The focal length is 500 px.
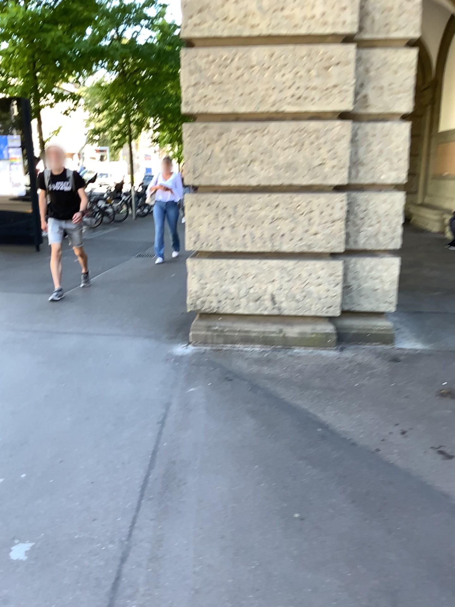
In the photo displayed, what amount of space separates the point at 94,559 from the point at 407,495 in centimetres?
137

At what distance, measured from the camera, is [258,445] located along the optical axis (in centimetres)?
266

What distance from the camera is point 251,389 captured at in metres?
3.39

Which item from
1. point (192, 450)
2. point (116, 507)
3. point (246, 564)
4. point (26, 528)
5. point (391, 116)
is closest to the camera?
point (246, 564)

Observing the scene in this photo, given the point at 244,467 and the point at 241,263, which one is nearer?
the point at 244,467

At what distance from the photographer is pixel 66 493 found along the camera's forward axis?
2.25 m

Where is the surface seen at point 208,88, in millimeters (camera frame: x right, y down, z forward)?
(-145, -1560, 3674)

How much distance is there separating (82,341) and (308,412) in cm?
211

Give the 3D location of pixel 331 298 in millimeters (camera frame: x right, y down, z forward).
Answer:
(822, -23, 4008)

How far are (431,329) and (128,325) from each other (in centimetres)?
278

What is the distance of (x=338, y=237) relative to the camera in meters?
3.88

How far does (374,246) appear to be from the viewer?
399cm

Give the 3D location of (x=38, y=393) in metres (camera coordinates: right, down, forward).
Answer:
(-1.22, 0.59, 3.24)

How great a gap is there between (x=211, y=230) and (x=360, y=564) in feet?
8.67

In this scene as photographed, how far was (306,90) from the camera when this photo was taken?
3613 millimetres

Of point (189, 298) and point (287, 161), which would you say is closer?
point (287, 161)

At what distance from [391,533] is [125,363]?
7.65 feet

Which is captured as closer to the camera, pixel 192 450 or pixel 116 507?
pixel 116 507

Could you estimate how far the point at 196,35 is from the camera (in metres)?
3.58

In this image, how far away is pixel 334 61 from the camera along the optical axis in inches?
141

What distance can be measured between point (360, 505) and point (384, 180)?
2.57 meters

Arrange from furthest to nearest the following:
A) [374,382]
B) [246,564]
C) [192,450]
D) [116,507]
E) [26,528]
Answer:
1. [374,382]
2. [192,450]
3. [116,507]
4. [26,528]
5. [246,564]

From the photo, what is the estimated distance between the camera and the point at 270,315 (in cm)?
410
